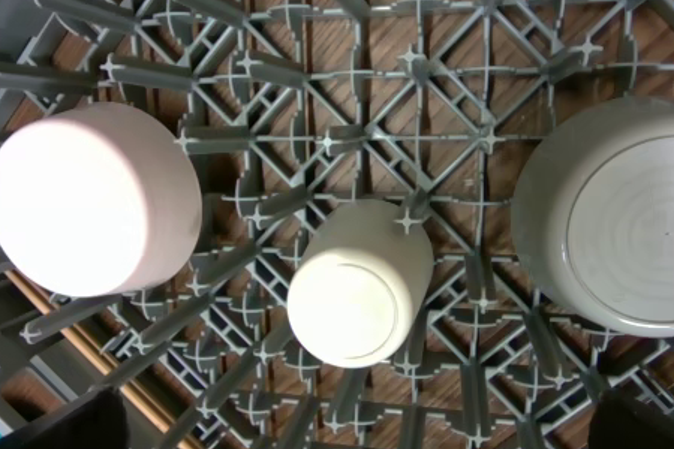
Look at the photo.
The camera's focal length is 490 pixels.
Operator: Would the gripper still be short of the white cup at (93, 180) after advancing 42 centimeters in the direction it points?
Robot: No.
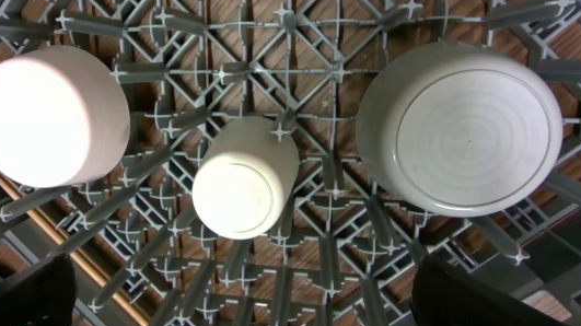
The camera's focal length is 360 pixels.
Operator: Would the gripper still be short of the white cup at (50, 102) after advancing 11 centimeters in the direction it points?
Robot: Yes.
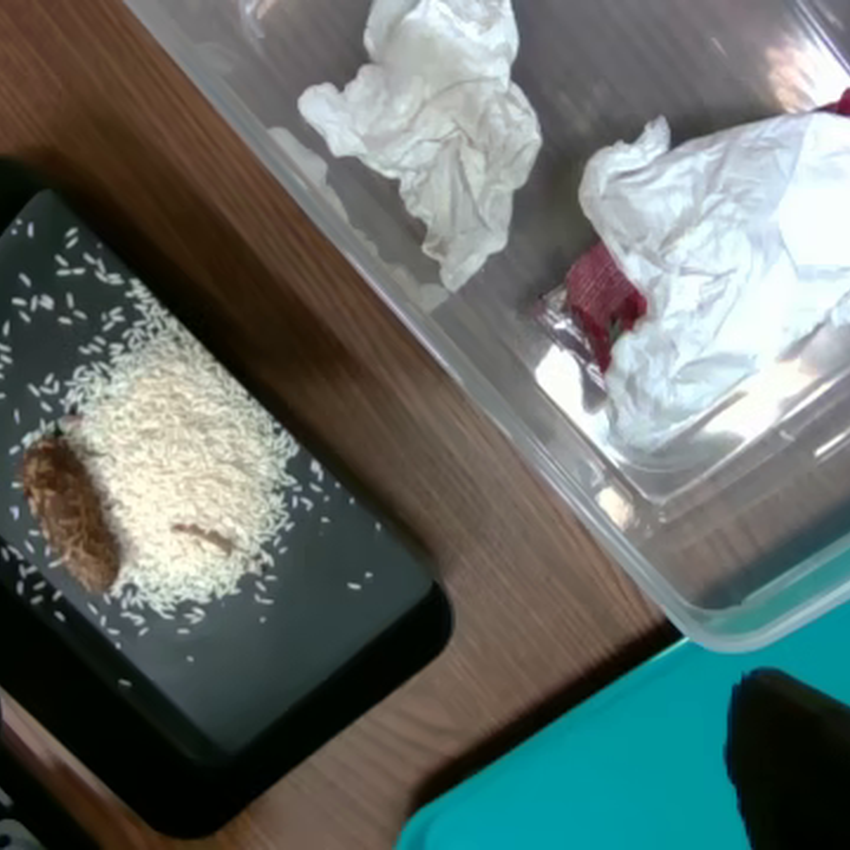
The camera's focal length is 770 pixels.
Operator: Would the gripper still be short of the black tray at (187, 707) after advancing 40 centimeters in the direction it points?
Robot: No.
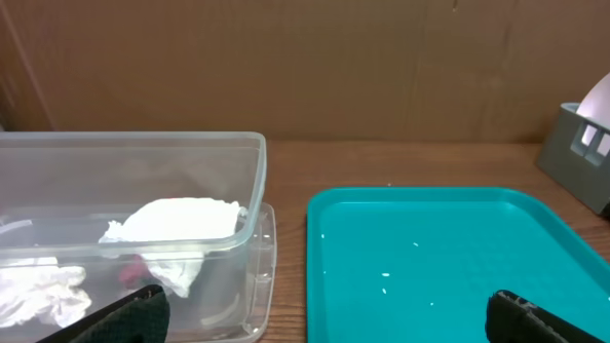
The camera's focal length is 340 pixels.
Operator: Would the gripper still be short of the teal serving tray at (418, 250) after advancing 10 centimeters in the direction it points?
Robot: Yes.
